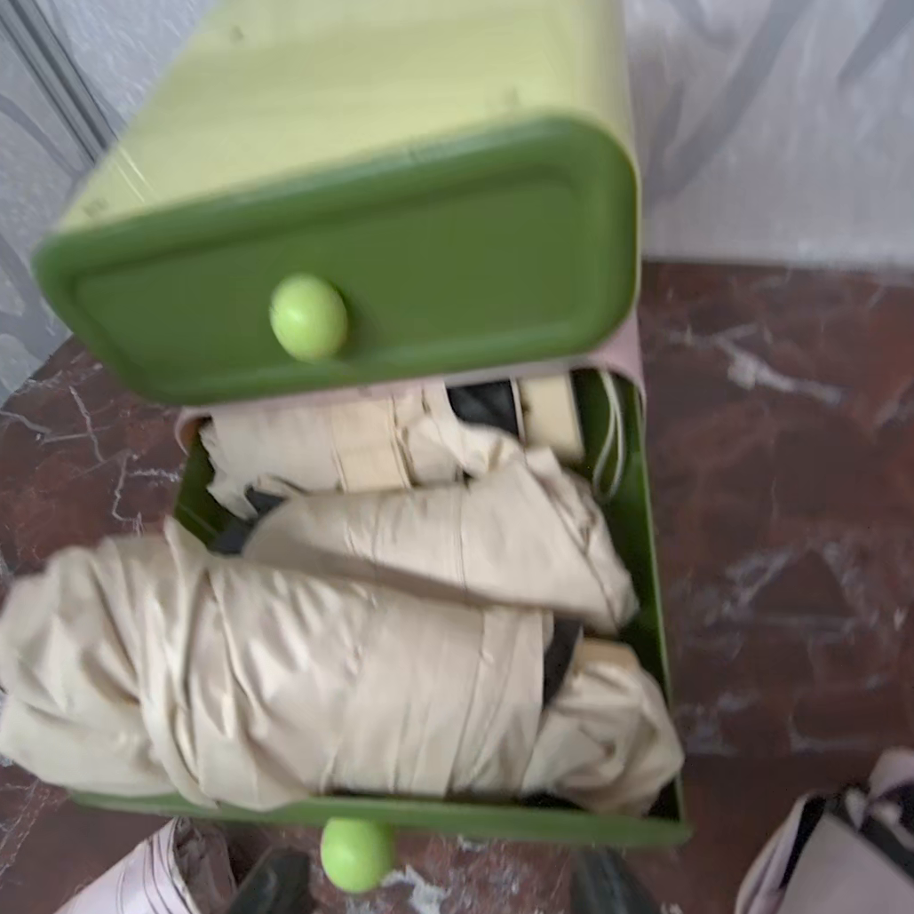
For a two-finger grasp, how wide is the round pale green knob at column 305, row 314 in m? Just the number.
0.024
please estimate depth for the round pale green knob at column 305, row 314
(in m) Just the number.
0.185
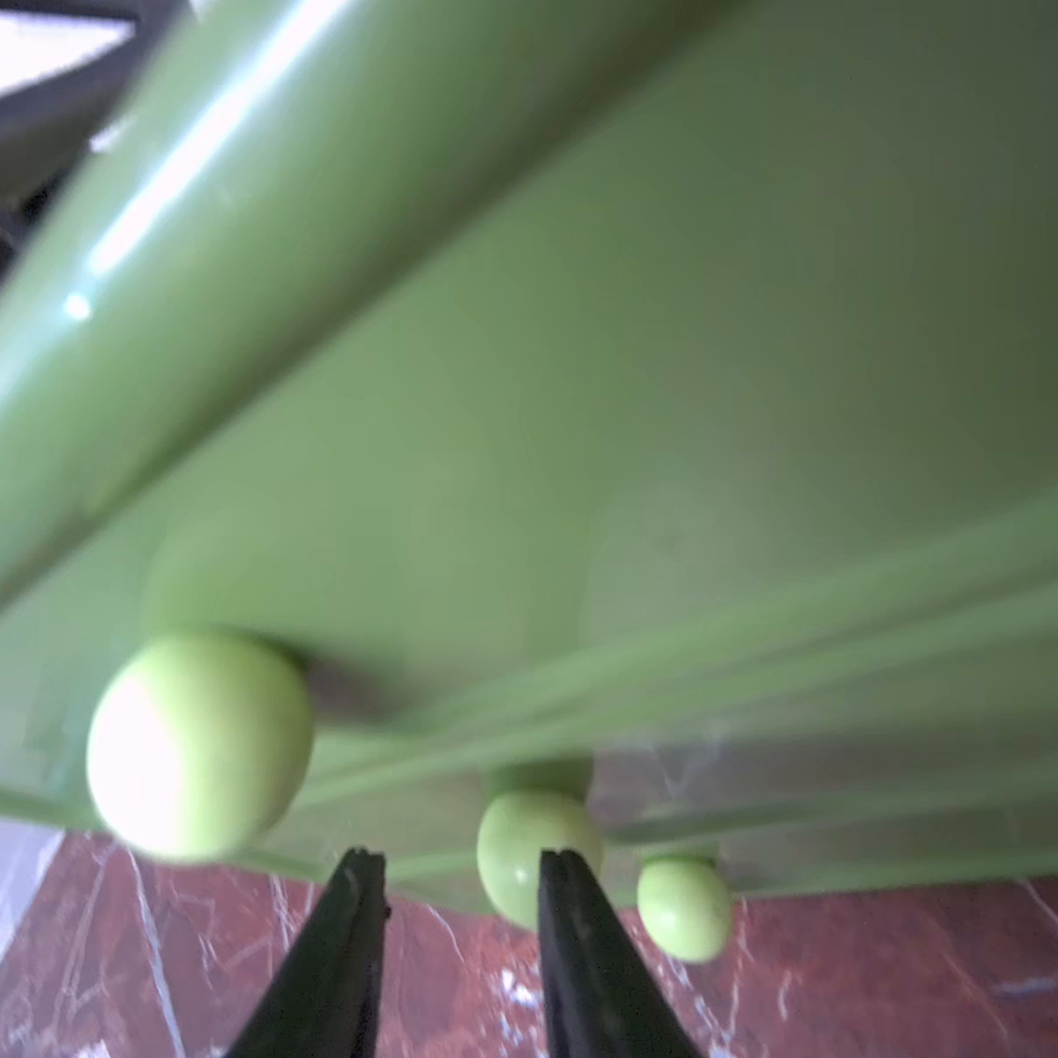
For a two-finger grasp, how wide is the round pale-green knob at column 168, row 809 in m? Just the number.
0.022
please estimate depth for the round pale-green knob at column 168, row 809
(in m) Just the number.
0.059
